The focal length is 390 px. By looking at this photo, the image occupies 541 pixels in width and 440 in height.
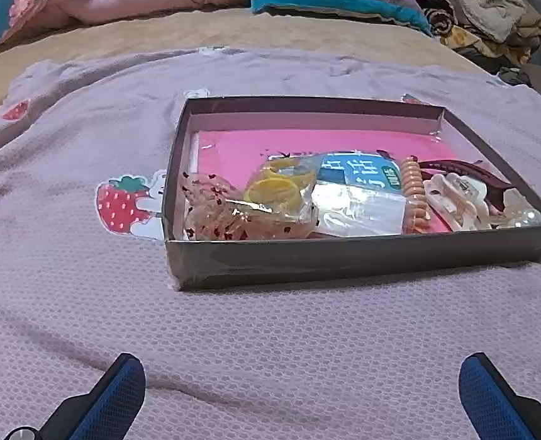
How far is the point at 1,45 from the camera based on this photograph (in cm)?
95.0

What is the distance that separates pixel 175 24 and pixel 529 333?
105.5cm

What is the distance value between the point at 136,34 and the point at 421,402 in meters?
0.994

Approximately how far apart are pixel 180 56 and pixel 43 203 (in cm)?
40.5

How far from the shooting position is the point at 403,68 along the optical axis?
0.667 metres

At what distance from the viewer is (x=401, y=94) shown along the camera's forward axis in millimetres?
537

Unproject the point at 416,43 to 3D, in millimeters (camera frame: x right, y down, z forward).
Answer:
(386, -491, 931)

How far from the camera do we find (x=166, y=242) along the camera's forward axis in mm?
214

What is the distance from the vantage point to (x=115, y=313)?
21.3cm

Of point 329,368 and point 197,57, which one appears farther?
point 197,57

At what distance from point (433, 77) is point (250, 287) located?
599 millimetres

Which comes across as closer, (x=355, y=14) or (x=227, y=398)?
(x=227, y=398)

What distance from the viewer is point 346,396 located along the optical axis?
179 millimetres

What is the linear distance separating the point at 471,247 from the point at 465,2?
1740 mm

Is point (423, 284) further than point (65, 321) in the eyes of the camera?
Yes

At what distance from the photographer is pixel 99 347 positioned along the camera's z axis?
0.623 ft

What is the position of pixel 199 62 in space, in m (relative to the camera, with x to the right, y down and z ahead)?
(-0.116, -0.252, 0.578)

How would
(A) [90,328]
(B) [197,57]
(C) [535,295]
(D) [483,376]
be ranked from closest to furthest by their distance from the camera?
(D) [483,376], (A) [90,328], (C) [535,295], (B) [197,57]

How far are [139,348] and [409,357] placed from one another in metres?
0.151

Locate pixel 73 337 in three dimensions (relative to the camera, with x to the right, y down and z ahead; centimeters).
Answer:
(-11.3, 6.4, 19.3)

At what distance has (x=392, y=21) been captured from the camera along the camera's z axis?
1.138 meters

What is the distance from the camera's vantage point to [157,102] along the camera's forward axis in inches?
17.56

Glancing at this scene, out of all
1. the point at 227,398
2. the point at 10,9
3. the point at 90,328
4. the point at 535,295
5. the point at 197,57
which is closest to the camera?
the point at 227,398
